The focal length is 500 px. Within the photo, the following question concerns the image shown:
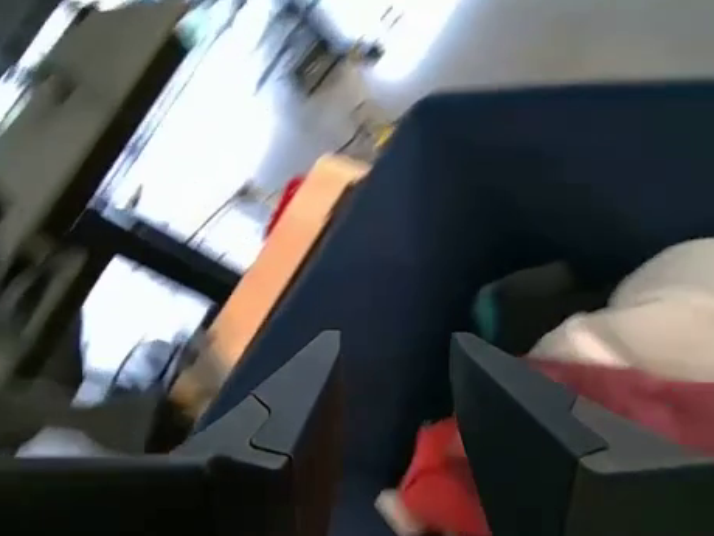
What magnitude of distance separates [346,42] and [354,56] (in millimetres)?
114

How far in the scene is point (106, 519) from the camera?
35mm

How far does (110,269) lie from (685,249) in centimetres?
83.2

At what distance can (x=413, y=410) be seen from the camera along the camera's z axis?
1.220 feet

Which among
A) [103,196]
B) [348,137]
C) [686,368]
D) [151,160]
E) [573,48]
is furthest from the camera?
[151,160]

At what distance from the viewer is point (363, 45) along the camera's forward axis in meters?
2.189

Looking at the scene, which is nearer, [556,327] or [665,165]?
[665,165]

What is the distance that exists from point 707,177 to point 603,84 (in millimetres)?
65

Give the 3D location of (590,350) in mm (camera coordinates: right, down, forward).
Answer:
(120, 42, 259)

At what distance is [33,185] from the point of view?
0.801 metres

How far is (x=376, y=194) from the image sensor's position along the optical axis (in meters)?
0.287

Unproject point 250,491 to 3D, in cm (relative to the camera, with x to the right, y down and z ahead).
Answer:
(-0.9, 1.9, 4.2)

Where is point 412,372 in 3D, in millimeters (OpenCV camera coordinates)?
(39, 73, 356)

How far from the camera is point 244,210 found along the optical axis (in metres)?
2.249

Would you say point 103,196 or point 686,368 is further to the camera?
point 103,196

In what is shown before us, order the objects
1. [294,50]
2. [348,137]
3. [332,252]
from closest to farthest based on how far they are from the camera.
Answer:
1. [332,252]
2. [348,137]
3. [294,50]

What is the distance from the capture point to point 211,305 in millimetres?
994

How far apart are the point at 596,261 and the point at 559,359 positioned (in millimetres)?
91

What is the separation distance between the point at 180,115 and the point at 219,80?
315 mm

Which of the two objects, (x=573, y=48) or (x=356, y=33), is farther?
(x=356, y=33)

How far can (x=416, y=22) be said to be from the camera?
206.3cm

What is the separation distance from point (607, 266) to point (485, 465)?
282mm

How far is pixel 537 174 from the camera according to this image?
29.0 cm
